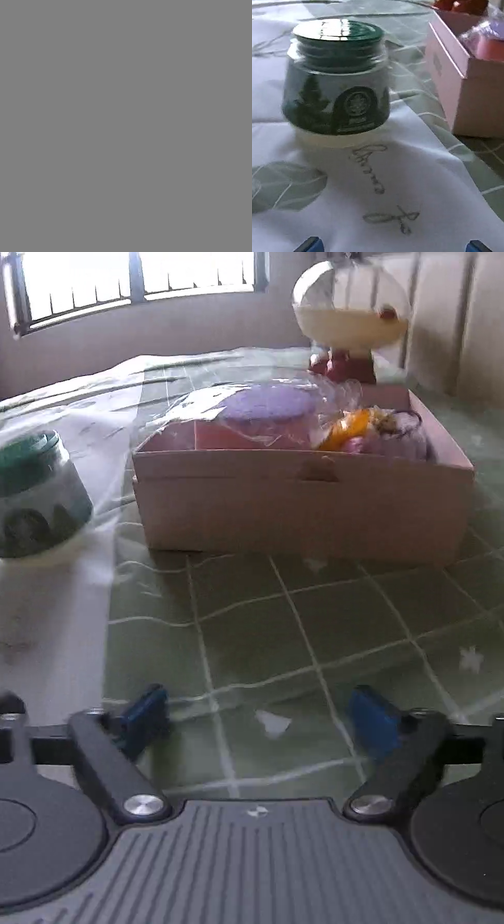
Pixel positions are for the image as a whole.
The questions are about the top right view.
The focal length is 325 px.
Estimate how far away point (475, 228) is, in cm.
17.3
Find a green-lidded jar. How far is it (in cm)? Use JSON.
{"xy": [338, 82], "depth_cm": 19.2}
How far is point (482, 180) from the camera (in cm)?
20.4
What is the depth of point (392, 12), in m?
0.621
